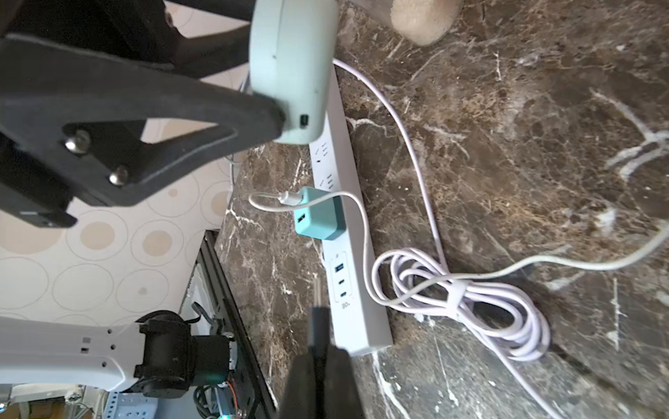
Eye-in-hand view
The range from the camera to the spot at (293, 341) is 17.6 inches.
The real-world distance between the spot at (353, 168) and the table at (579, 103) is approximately 8.6 inches.
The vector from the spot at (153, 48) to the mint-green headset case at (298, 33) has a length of 3.3 inches.
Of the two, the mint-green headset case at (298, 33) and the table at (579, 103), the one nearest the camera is the mint-green headset case.
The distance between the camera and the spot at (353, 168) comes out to 15.5 inches.
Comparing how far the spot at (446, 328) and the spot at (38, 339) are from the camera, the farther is the spot at (38, 339).
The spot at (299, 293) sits 17.8 inches from the camera.
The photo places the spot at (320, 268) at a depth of 16.7 inches.
